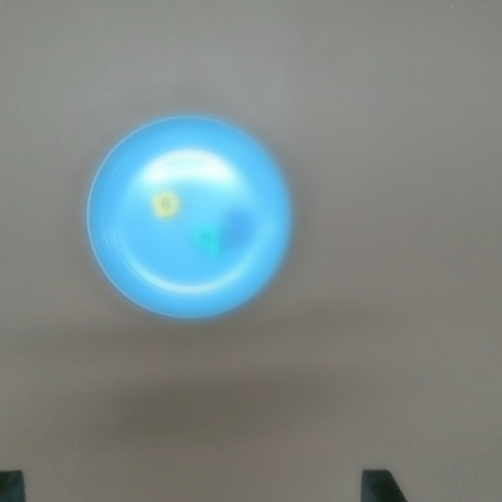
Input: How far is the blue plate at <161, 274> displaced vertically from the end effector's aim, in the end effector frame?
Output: Around 0.7 inches up, I think.
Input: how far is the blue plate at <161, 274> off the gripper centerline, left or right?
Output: About 2.4 inches left.
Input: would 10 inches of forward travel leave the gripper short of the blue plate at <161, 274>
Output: Yes
